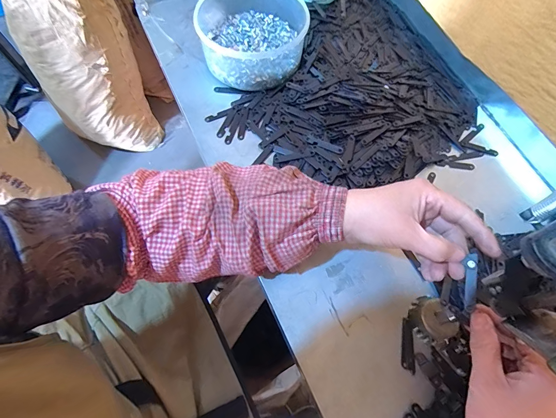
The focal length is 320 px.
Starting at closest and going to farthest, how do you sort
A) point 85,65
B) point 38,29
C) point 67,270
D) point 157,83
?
point 67,270
point 38,29
point 85,65
point 157,83

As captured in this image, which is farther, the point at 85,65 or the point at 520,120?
the point at 85,65

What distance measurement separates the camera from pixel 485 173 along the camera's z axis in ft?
1.420

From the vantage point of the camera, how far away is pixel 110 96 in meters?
1.123

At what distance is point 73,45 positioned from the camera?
0.939 meters

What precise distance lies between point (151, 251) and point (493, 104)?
50.1cm

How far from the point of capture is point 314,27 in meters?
0.510

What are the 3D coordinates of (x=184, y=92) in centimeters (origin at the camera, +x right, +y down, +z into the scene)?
(-13.0, -16.2, 45.1)

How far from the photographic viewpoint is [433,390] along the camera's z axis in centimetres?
32.2

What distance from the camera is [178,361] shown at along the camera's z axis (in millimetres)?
509

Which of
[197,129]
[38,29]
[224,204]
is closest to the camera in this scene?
[224,204]

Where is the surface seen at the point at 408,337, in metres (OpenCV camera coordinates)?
(0.138, 0.136, 0.344)

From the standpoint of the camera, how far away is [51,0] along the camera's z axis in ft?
2.748

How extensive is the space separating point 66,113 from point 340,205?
1.147 m

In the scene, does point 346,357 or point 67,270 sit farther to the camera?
point 346,357

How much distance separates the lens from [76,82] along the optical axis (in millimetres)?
1019

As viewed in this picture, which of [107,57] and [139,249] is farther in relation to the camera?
[107,57]

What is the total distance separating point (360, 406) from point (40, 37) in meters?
1.135

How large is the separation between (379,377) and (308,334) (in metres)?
0.080

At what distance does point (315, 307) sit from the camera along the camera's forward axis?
13.77 inches

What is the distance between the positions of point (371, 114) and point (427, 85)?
0.373ft

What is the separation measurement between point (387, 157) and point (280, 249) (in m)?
0.195

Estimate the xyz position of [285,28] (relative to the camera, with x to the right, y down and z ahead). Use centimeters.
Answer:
(1.1, -27.0, 48.4)
